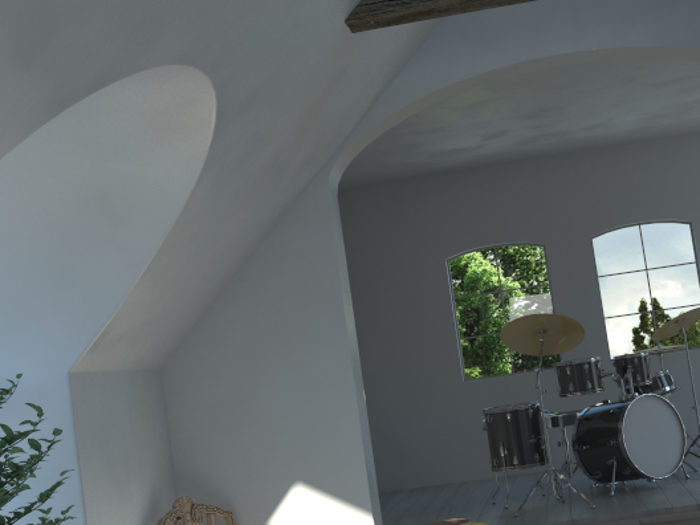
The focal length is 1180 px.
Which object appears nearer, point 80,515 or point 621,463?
point 80,515

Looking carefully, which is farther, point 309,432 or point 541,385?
point 541,385

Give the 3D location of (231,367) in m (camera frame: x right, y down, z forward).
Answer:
(-0.62, 0.55, 6.21)

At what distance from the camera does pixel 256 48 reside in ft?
14.4

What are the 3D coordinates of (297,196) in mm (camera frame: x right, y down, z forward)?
(-273, -344, 6183)

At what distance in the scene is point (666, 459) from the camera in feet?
28.1

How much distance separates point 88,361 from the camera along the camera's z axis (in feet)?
17.2

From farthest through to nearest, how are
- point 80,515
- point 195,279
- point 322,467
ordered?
point 322,467
point 195,279
point 80,515

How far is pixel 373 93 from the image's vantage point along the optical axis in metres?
6.02

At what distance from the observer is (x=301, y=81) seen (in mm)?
5019

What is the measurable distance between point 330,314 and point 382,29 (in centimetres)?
154

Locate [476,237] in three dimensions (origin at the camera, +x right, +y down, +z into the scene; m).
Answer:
(1.21, -0.23, 11.20)

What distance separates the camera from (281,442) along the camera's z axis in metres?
6.14

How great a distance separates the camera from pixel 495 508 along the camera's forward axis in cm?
874

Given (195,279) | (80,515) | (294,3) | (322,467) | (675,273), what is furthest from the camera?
(675,273)

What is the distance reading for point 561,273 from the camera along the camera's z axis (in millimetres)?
11031

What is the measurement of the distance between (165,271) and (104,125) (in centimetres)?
94

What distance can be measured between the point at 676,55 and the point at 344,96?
181cm

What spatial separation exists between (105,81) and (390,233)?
7838 mm

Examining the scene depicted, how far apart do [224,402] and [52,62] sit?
3202mm

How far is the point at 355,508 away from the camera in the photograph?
238 inches

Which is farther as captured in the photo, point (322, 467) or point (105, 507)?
point (322, 467)

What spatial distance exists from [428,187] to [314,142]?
5.62m
